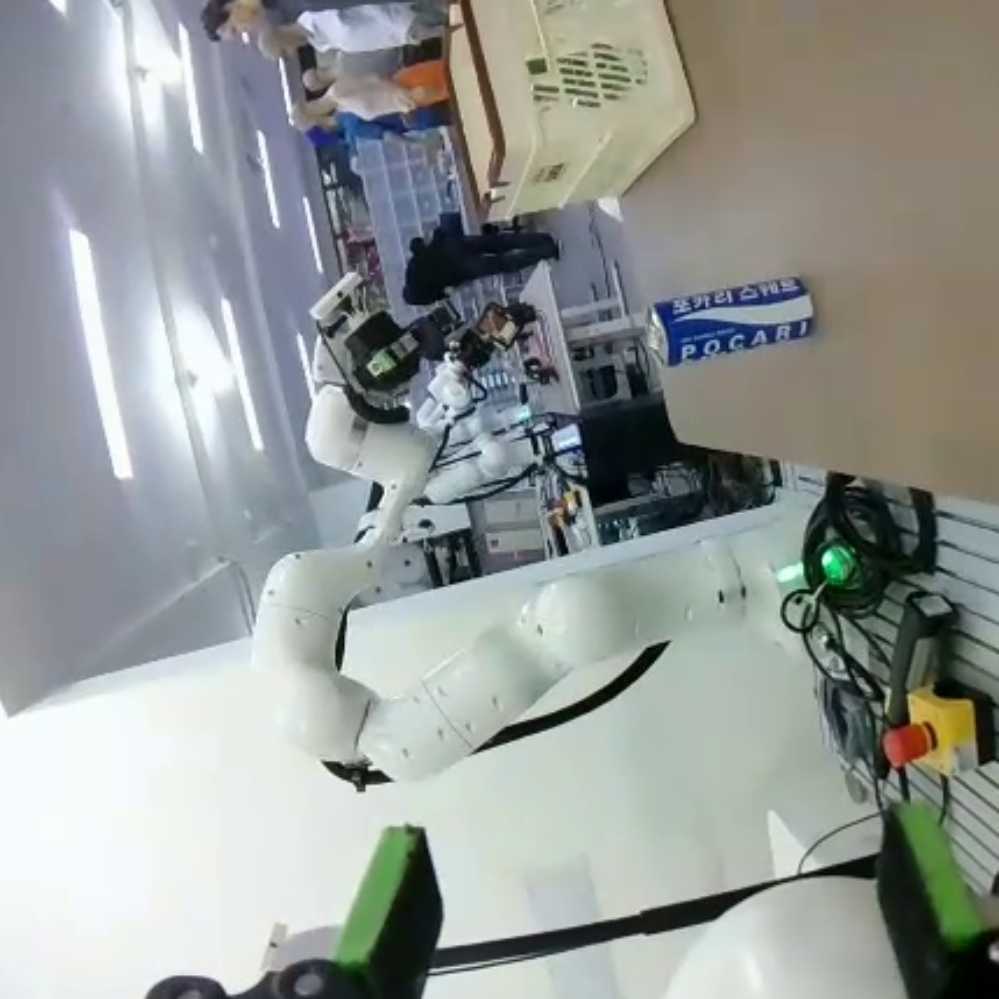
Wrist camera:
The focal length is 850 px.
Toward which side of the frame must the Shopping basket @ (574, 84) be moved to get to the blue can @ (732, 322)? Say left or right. Right.
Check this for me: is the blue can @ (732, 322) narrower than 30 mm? No.
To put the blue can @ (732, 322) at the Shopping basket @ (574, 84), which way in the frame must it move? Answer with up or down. Up.
